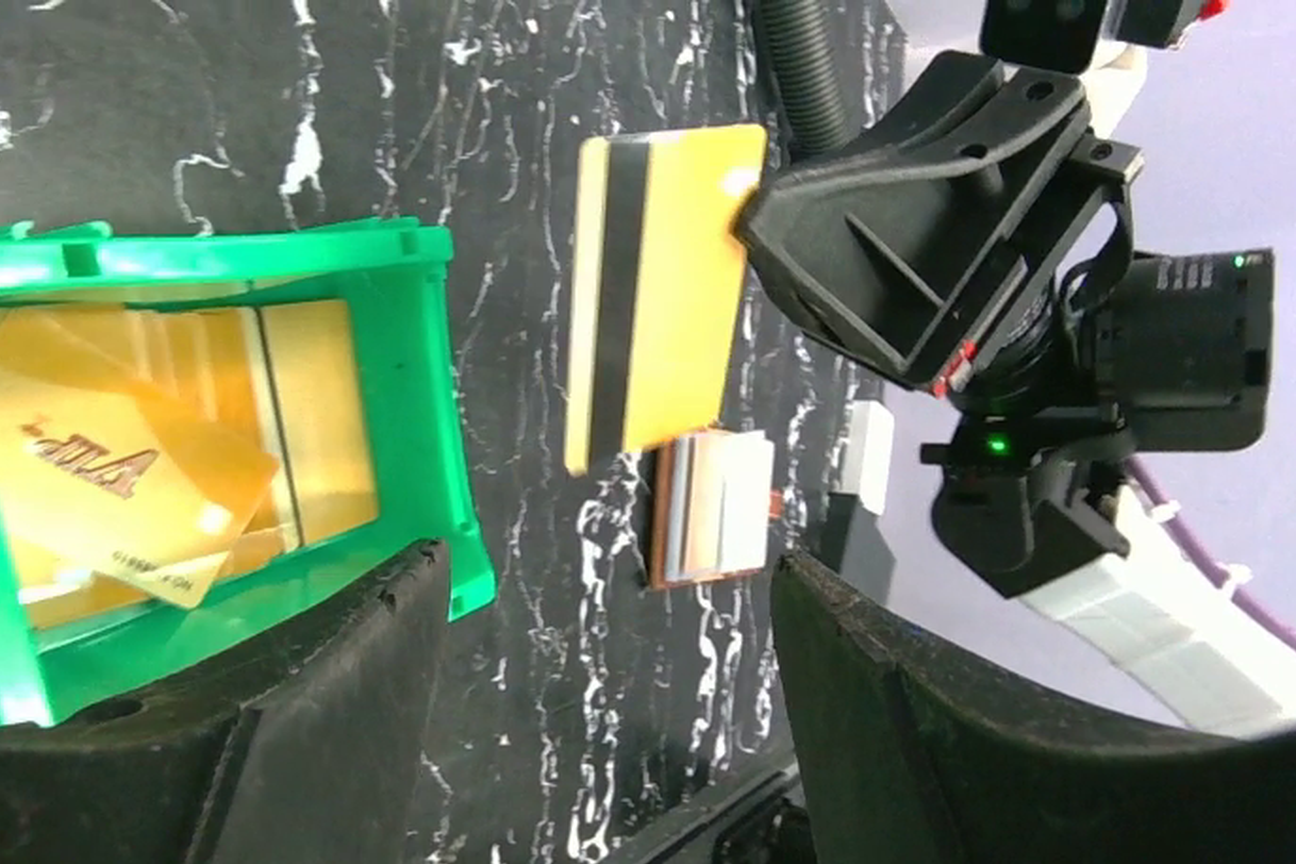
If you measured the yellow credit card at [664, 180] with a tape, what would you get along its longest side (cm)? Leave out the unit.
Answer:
8.2
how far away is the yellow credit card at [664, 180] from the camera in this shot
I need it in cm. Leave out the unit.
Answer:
18.9
